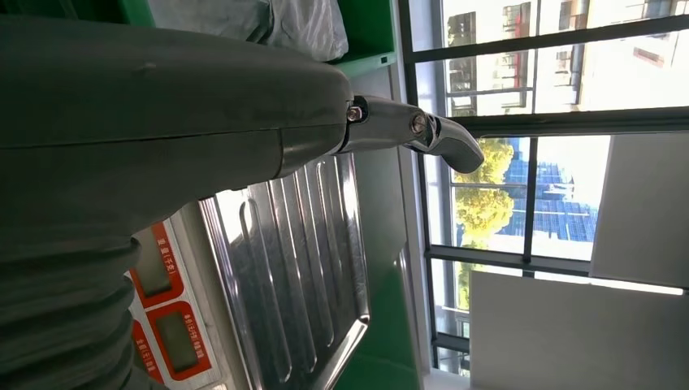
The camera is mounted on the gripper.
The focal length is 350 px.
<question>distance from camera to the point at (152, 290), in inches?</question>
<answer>9.1</answer>
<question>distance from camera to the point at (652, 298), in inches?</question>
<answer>101.9</answer>
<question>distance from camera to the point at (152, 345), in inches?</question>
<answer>9.4</answer>
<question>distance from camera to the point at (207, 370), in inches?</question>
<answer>10.4</answer>
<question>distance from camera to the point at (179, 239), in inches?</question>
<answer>9.2</answer>
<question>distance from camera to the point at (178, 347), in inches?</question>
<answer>9.8</answer>
